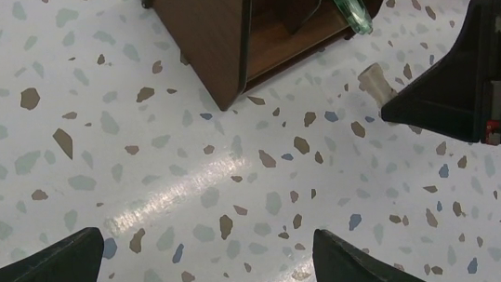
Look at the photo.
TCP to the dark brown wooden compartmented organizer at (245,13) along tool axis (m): 0.160
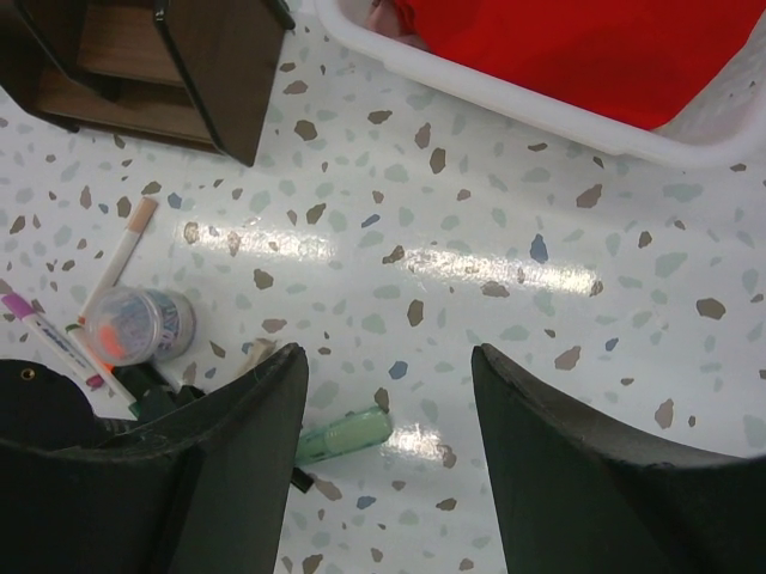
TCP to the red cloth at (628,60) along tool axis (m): 0.197
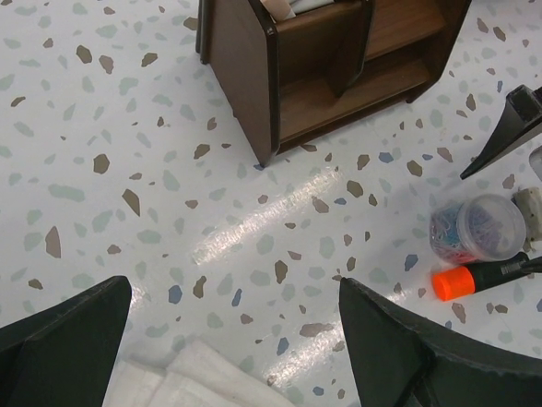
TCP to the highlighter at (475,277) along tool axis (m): 0.104
